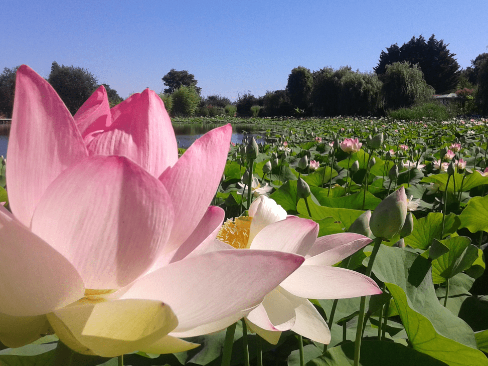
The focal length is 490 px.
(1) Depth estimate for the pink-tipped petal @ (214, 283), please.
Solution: 0.301 meters
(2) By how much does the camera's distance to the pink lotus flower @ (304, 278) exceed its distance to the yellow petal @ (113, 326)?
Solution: 0.145 meters
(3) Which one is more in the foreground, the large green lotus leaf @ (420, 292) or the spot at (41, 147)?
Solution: the spot at (41, 147)
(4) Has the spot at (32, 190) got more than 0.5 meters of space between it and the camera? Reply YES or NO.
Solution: NO
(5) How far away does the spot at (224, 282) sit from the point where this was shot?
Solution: 0.300 meters
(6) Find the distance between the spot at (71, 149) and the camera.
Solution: 0.320 meters
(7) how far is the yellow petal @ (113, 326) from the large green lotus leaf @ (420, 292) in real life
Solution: 0.693 meters
